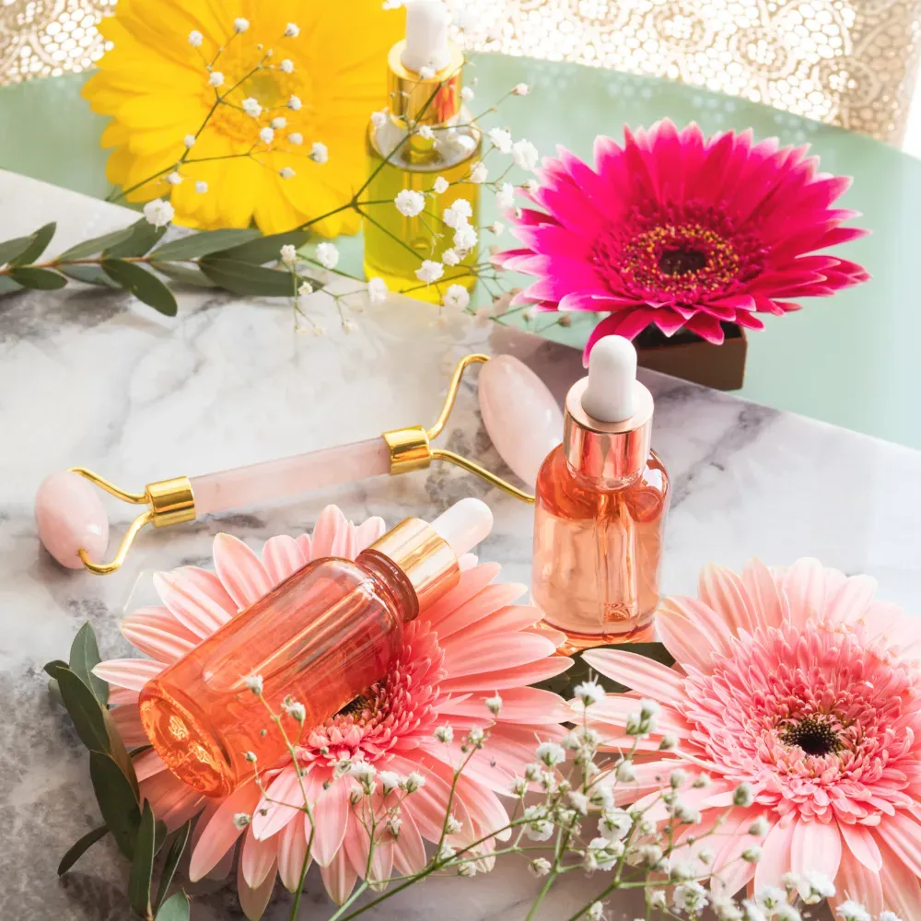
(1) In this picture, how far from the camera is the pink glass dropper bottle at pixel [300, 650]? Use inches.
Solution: 16.9in
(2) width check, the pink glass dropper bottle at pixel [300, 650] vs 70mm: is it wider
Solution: no
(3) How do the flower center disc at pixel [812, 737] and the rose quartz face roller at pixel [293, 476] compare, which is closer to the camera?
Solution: the flower center disc
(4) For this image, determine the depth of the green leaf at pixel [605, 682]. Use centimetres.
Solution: 46.2cm
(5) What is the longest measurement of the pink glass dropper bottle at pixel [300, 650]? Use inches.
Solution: 3.7in
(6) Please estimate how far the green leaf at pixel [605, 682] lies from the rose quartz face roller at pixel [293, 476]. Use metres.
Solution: 0.106m
